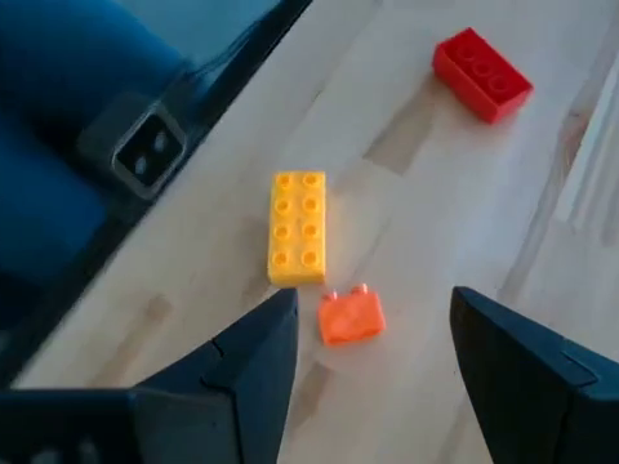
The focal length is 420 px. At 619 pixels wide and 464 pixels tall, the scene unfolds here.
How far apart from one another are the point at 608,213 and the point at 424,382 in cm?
15.9

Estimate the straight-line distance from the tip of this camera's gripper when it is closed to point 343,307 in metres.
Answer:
0.11

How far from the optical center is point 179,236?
0.27m

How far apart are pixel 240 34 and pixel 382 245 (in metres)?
0.20

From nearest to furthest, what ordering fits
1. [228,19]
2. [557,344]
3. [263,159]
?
1. [557,344]
2. [263,159]
3. [228,19]

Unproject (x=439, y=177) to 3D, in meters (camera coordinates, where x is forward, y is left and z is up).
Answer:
(0.270, -0.085, 0.036)

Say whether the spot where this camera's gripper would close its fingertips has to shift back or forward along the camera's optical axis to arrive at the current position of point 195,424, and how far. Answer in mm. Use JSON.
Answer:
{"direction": "back", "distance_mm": 59}

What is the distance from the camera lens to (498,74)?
0.881 feet

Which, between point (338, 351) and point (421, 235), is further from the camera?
point (421, 235)

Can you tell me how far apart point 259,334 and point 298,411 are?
16.6 cm

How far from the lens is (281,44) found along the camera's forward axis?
321 millimetres

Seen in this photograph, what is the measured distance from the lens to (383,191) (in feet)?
0.88

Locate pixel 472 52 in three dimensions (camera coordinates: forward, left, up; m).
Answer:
(0.276, -0.111, 0.122)

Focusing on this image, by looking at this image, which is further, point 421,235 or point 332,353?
point 421,235

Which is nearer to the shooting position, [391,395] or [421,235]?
[391,395]

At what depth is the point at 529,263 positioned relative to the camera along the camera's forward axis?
244 millimetres

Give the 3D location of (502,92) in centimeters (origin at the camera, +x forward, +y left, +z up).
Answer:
(26.2, -12.5, 9.1)

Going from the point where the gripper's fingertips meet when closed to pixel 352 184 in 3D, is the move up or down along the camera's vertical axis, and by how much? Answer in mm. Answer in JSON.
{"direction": "up", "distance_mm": 50}

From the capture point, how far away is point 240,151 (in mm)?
288

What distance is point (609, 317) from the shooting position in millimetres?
228

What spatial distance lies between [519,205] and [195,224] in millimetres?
206

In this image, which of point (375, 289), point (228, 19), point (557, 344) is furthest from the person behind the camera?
point (228, 19)

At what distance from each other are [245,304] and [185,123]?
0.419 ft

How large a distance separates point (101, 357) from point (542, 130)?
31.3 cm

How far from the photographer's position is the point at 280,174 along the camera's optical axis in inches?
10.03

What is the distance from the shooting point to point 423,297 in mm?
242

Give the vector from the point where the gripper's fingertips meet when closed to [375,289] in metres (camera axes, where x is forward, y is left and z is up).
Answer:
(0.138, -0.021, -0.015)
